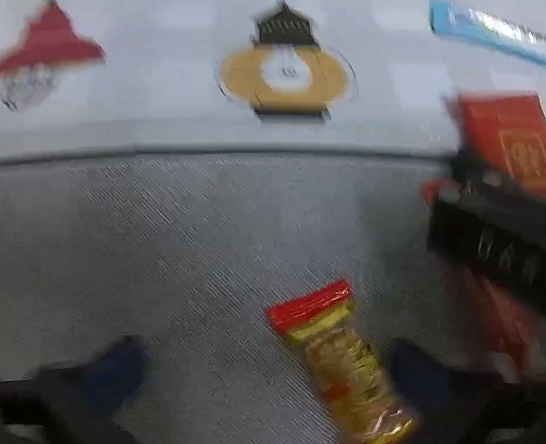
Comparing how far the spot at x=168, y=36 and the spot at x=251, y=189 are from the camera, the farther is the spot at x=168, y=36.
The range from the camera to the spot at x=211, y=30 is 0.207 m.
The distance between the lens and the spot at x=145, y=118 is 0.187 m.
From the viewpoint of this photo, the spot at x=377, y=119 is 0.191 m away.
The camera sees the spot at x=267, y=221 at a depth of 0.171 m.
